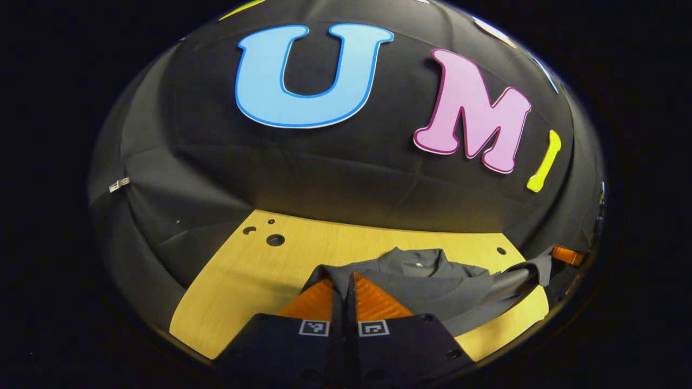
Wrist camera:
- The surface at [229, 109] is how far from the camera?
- 28 centimeters
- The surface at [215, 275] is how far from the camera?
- 28 centimeters
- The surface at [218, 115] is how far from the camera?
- 28 centimeters
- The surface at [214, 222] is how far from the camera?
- 48 centimeters
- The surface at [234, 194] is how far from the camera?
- 47 centimeters
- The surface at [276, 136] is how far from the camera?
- 34 centimeters
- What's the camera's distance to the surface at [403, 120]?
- 30 centimeters
